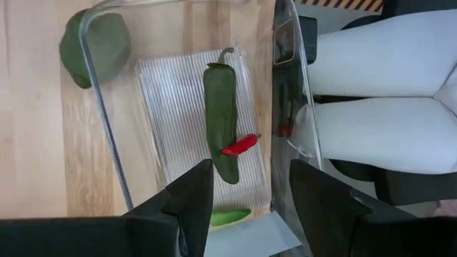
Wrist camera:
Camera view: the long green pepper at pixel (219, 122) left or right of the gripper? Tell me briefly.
Looks like left.
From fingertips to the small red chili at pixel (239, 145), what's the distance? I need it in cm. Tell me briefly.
Around 13.9 centimeters to the small red chili at pixel (239, 145).
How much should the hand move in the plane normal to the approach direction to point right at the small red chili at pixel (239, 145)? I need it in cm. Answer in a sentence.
Aligning the claw with the small red chili at pixel (239, 145) in the tool frame takes 0.1 centimeters left and 4.4 centimeters down.
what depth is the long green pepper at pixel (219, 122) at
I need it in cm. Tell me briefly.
Looks like 24.1 centimeters.
